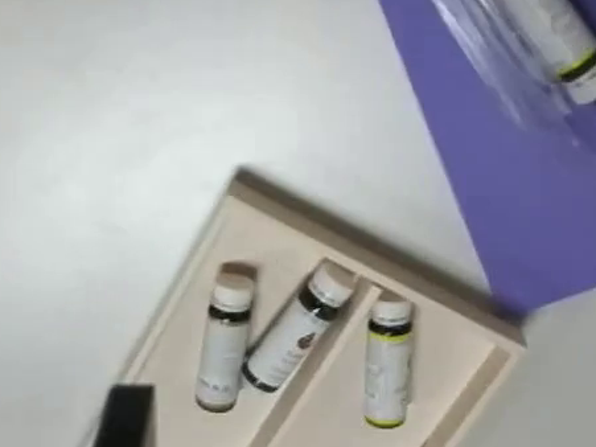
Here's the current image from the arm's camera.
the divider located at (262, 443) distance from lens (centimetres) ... 55.8
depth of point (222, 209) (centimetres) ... 50.6
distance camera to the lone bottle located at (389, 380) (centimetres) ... 53.2
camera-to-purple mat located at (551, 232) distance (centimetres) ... 52.4
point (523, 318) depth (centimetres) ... 54.3
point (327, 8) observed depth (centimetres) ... 48.1
